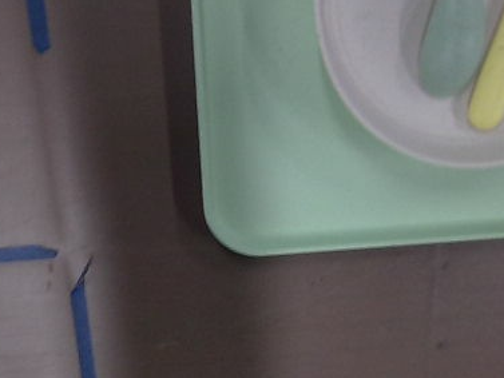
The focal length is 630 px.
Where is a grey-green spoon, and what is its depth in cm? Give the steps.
Position in the image: (453, 43)
Opposite edges: (433, 10), (486, 22)
Span in pixels = √((486 - 433)² + (22 - 10)²) = 54 px
Actual span ≈ 3.2 cm
Depth = focal length · actual span / span in pixels = 630 · 3.2 / 54 = 37.3 cm
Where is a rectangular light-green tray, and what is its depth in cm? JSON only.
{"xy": [298, 179], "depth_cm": 38.5}
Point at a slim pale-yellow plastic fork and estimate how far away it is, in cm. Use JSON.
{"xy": [495, 86], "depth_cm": 36.5}
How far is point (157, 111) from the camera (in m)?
0.366
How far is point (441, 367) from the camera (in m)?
0.442
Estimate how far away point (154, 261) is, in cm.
39.8
